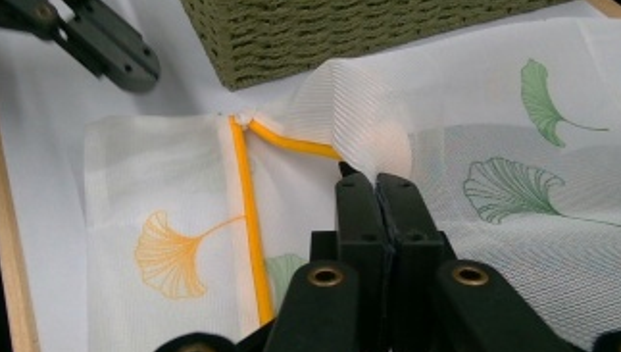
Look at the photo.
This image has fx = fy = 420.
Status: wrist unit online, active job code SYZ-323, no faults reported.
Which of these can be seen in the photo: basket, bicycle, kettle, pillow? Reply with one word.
Basket
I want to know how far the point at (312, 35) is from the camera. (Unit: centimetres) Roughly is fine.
29 centimetres
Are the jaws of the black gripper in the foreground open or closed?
Closed, or nearly so
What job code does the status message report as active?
The active job code is SYZ-323.
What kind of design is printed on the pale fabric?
Fan-shaped leaves with stems
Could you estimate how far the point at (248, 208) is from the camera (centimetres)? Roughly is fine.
23 centimetres
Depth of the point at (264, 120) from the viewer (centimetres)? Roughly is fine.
27 centimetres
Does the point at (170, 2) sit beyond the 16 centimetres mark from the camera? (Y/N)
Y
